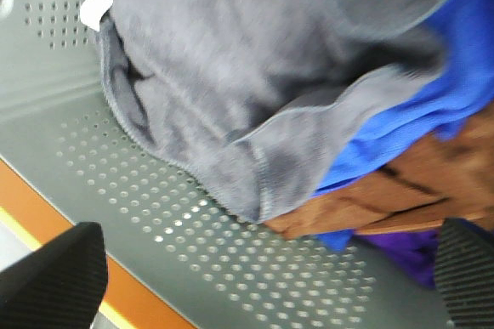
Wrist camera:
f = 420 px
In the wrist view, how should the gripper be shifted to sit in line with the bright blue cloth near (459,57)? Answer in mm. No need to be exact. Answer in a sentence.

The move is 103 millimetres to the right and 34 millimetres up.

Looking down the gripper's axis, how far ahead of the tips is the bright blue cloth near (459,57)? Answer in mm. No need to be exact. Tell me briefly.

Around 124 millimetres forward.

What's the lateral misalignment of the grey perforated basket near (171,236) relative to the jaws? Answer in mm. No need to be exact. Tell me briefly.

Probably 63 millimetres to the left.

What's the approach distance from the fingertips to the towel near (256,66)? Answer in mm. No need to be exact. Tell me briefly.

The towel is 160 millimetres ahead.

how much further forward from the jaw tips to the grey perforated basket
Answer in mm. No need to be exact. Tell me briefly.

It's 135 millimetres.

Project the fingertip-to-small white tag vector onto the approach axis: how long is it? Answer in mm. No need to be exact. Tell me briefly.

Around 216 millimetres to go.

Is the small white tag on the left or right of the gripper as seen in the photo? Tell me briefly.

Confirmed: left.

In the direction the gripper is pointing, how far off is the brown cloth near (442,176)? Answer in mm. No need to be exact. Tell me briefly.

Close to 121 millimetres.

